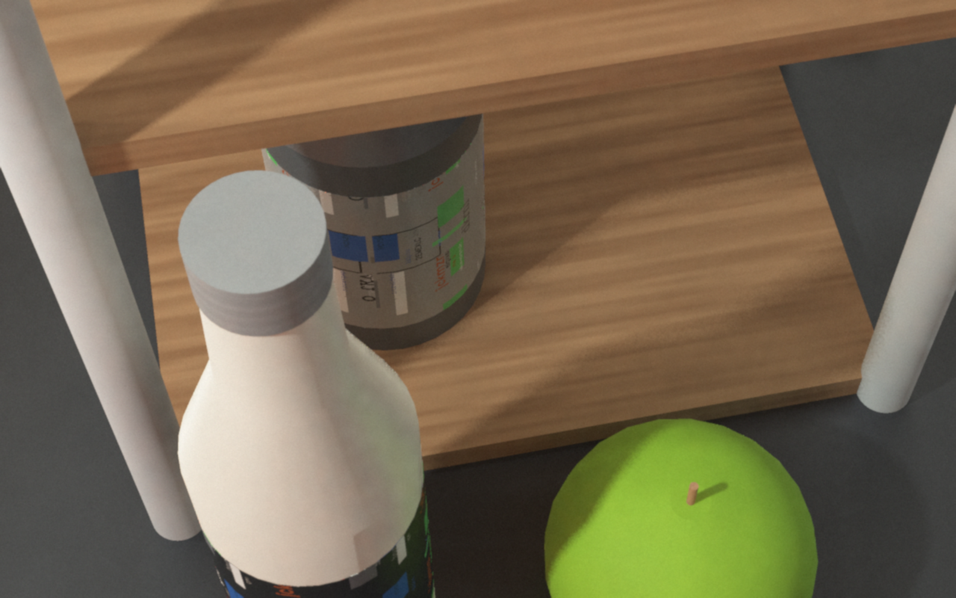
| nearest pick (the bottle at (294, 411), the spot at pixel (603, 324)) | The bottle at (294, 411) |
| larger camera distance the spot at pixel (680, 365) or the spot at pixel (337, 546) | The spot at pixel (680, 365) |
| depth difference (the spot at pixel (708, 330) farther than the spot at pixel (414, 446)) | 0.165 metres |
| the bottle at (294, 411)–the spot at pixel (680, 365) distance | 0.227 metres |
